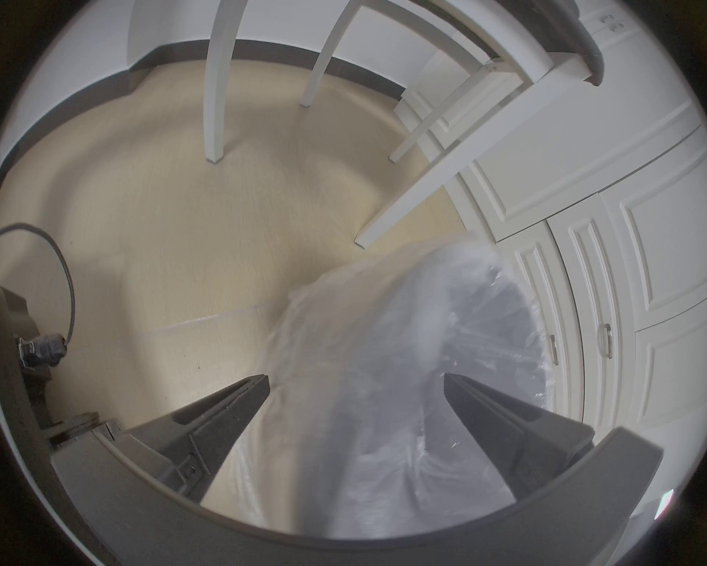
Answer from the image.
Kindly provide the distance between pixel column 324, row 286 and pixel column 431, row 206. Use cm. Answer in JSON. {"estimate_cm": 45.6}
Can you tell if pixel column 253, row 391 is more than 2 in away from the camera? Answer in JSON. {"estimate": true}
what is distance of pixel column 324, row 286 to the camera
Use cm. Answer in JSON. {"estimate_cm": 30.6}
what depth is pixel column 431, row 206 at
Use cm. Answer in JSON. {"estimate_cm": 55.5}
